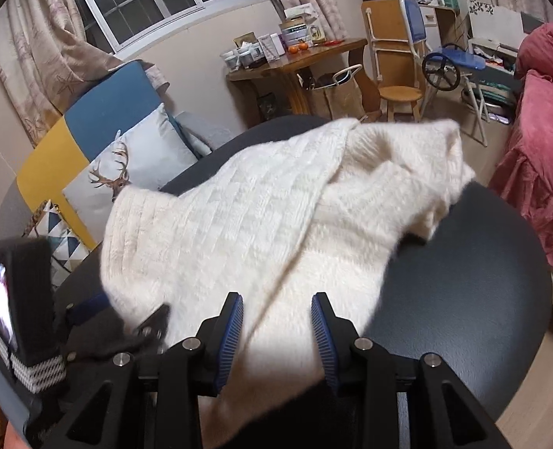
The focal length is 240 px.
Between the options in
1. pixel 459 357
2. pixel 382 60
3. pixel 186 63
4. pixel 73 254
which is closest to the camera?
pixel 459 357

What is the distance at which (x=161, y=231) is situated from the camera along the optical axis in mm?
219

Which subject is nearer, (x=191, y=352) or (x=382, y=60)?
(x=191, y=352)

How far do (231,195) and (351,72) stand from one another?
0.997 m

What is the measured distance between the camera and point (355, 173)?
17.5 cm

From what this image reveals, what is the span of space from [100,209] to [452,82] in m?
1.578

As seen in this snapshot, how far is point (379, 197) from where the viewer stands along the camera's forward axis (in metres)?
0.145

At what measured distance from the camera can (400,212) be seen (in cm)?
13.8

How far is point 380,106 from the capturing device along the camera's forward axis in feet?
3.602

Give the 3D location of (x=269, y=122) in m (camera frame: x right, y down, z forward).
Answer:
(-0.015, -0.208, 0.452)

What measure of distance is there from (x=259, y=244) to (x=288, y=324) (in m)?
0.052

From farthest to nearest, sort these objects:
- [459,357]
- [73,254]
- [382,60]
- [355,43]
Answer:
[382,60], [355,43], [73,254], [459,357]

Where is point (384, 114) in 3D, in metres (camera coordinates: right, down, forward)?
(0.599, -0.622, 1.132)

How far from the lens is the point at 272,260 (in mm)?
139

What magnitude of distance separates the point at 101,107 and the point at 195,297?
0.969m

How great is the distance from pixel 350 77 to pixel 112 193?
1.045 metres

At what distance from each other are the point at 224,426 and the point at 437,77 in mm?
1389

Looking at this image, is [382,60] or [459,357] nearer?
[459,357]

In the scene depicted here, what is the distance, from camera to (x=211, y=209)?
189 millimetres

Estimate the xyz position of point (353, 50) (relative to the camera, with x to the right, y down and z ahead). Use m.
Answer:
(0.356, -0.819, 0.856)

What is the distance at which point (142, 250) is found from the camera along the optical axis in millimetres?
223

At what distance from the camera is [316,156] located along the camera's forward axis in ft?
0.604

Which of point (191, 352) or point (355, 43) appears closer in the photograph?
point (191, 352)
